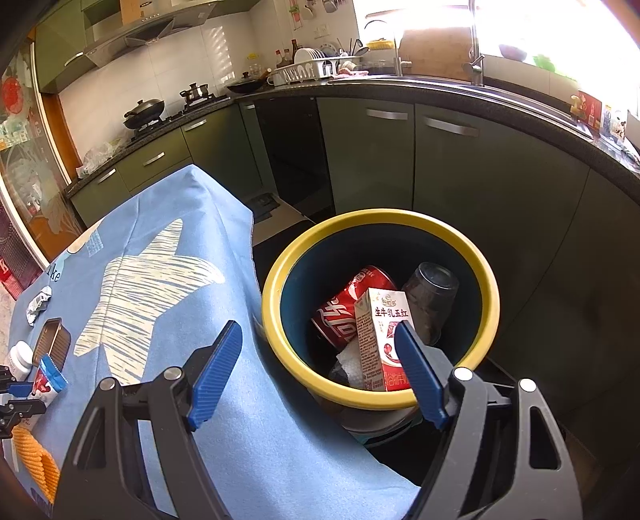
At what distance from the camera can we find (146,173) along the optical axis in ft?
3.846

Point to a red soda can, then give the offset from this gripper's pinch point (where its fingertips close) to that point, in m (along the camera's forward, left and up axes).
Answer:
[344,308], offset (0.162, -0.032, -0.019)

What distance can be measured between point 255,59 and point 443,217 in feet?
6.511

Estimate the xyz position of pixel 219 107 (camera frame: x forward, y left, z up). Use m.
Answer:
(1.228, 0.615, 0.967)

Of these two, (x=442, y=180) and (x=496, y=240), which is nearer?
(x=496, y=240)

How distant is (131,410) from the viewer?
0.176ft

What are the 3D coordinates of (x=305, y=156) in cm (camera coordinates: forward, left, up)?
(99.9, 5.3, 45.9)

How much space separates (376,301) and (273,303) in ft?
0.345

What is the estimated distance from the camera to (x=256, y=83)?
4.232 ft

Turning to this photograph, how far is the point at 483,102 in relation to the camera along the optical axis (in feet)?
0.996

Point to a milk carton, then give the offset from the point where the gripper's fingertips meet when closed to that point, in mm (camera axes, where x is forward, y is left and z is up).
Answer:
[380, 339], offset (92, -60, -38)

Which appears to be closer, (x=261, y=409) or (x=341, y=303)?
(x=261, y=409)

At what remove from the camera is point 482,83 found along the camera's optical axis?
522 millimetres

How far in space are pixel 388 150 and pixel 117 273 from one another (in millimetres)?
656

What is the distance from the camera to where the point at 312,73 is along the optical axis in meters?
0.942

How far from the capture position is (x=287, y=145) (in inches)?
41.97

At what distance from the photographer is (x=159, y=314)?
0.582 feet

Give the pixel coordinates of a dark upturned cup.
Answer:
(432, 296)

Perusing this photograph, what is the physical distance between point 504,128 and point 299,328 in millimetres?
487

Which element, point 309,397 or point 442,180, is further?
point 442,180
